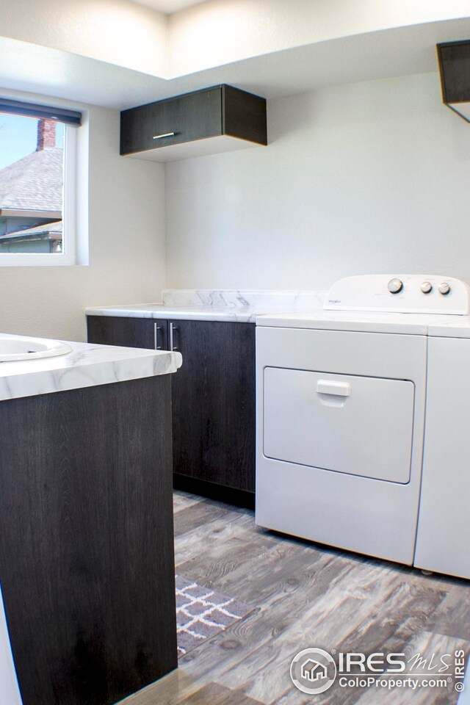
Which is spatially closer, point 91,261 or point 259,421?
point 259,421

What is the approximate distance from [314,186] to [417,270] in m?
0.68

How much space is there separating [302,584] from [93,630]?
2.86 ft

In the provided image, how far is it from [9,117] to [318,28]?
1599 mm

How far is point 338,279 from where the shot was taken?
10.00 ft

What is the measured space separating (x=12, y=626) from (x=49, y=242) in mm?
2443

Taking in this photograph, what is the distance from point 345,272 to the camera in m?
3.02

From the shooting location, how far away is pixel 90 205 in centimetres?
338

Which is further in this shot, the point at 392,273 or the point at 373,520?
the point at 392,273

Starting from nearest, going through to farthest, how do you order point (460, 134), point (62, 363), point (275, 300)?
point (62, 363)
point (460, 134)
point (275, 300)

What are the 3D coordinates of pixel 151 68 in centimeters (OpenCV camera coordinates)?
(-37, -124, 282)

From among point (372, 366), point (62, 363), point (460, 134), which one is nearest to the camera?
point (62, 363)

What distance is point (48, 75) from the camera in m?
2.83

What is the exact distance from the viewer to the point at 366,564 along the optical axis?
7.47ft

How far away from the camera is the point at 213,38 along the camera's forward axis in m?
2.69

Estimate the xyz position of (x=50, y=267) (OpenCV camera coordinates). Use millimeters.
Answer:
(-931, -427, 3242)

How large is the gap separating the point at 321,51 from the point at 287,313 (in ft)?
3.38

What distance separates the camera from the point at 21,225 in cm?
324

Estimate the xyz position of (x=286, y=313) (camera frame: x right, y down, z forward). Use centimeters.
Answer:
(21, -16, 261)

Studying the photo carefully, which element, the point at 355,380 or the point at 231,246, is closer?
the point at 355,380

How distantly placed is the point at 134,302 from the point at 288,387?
1.51m

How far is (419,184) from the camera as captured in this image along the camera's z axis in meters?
2.77

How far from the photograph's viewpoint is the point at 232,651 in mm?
1742
